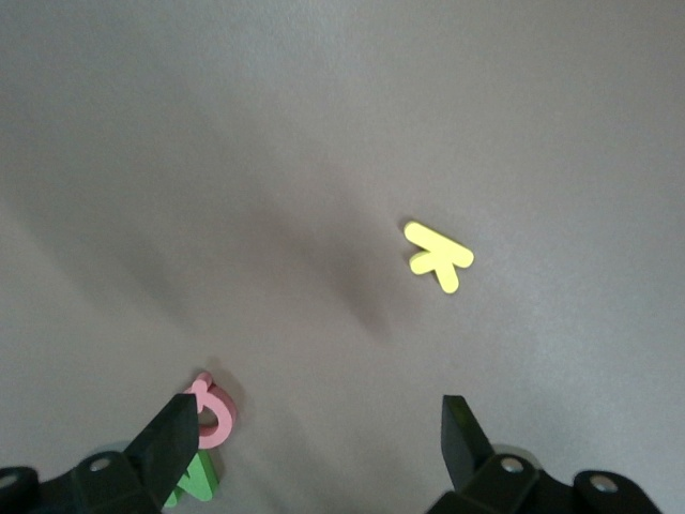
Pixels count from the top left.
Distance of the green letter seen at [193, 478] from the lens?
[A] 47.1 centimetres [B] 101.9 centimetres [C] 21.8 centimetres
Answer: [C] 21.8 centimetres
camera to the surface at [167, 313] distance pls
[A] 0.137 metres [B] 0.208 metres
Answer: [B] 0.208 metres
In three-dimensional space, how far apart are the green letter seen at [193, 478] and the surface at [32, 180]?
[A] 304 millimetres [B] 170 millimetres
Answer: [B] 170 millimetres
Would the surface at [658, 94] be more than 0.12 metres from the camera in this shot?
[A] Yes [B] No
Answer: [A] Yes
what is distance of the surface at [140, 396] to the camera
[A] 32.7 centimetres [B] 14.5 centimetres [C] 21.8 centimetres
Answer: [C] 21.8 centimetres
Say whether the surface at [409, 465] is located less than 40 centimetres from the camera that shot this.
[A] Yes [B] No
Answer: [A] Yes
